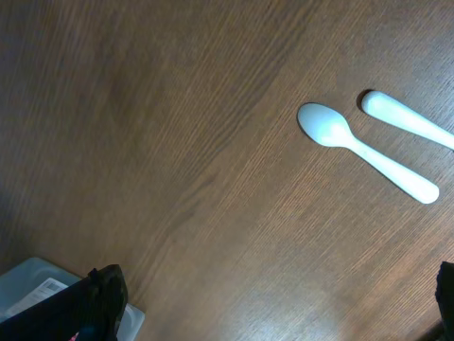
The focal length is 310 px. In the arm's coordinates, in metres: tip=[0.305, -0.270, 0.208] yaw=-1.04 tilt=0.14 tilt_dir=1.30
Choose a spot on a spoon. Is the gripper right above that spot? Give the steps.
Spoon: at (323, 123)
Going straight down, the gripper lands at: (296, 134)
Error right in the picture ~ 0.025 m
Error up in the picture ~ 0.013 m
Picture right, in the arm's axes = (cos(yaw), sin(yaw)) = (cos(-1.04), sin(-1.04)) = (0.506, -0.862)
Picture up, in the arm's axes = (-sin(yaw), cos(yaw)) = (0.862, 0.506)
Move = error right * picture right + error up * picture up = 0.025 * (0.506, -0.862) + 0.013 * (0.862, 0.506) = (0.024, -0.015) m
Target = tip + move = (0.305, -0.270) + (0.024, -0.015) = (0.329, -0.285) m
Distance to move = sqrt(0.024**2 + (-0.015)**2) = 0.028 m
Lined up (within 0.02 m)? 0.028 >= 0.02, so no
